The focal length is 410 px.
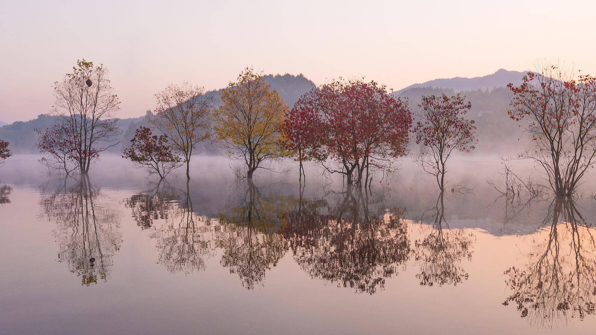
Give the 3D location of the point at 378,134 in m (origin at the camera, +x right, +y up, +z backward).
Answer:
(7.19, 2.97, -36.72)

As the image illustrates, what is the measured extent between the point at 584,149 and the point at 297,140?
23901 mm

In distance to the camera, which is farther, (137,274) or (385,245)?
(385,245)

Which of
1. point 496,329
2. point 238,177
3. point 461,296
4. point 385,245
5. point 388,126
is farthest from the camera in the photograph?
point 238,177

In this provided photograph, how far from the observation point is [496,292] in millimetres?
9875

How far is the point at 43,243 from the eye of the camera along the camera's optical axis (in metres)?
15.8

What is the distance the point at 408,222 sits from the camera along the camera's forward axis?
19.7 meters

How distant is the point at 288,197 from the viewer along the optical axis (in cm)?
3159

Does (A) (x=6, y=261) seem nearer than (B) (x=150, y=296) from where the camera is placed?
No

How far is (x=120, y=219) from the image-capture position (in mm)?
21438

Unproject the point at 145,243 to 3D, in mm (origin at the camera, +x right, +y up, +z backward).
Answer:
(-5817, -2873, -15719)

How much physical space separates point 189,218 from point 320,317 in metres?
14.3

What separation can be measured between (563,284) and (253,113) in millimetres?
40773

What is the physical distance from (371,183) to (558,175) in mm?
20256

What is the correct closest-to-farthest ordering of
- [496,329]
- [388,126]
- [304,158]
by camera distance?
[496,329]
[388,126]
[304,158]

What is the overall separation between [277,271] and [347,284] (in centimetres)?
223

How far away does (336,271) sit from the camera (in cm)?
1154

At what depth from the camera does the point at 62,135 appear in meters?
66.4

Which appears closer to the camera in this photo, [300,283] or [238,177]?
[300,283]

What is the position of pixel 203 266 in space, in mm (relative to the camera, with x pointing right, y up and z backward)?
(-2808, -2957, -12305)

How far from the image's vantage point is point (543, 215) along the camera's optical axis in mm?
21484

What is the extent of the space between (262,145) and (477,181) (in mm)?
25057

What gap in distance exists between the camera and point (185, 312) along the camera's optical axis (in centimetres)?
885
